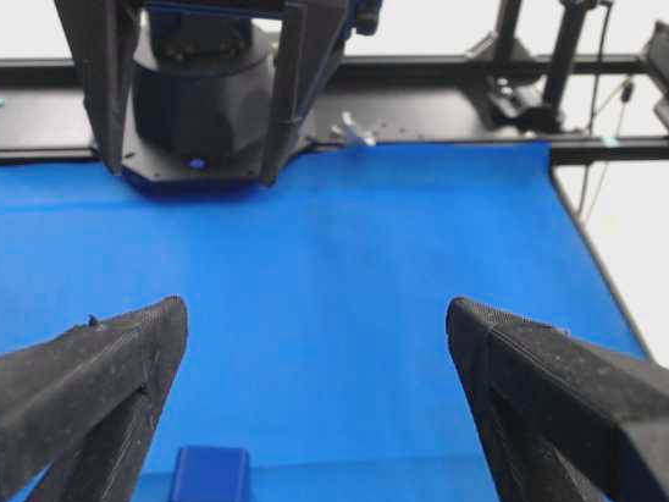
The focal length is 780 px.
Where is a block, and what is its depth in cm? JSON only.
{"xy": [211, 494], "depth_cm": 42.3}
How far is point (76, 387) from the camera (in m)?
0.111
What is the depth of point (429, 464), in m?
0.491
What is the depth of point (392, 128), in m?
0.778
